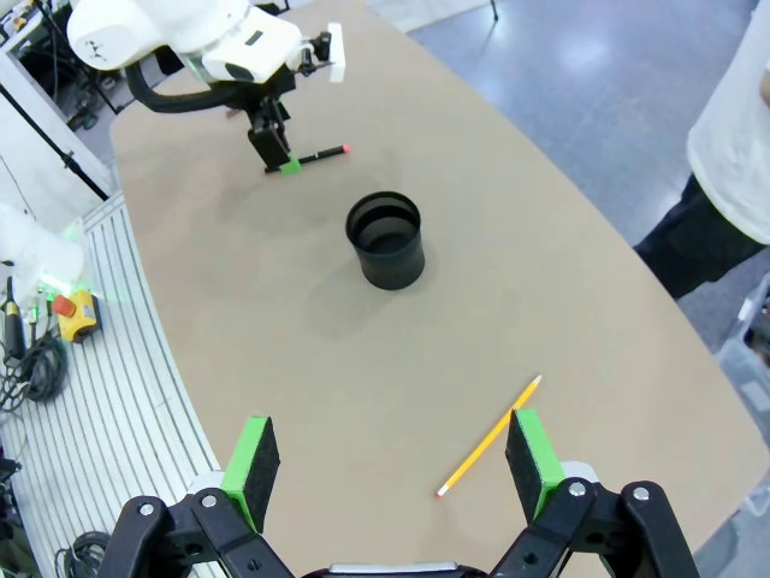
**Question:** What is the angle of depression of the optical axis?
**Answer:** ~67 degrees

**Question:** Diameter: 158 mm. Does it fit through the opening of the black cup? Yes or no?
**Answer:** No

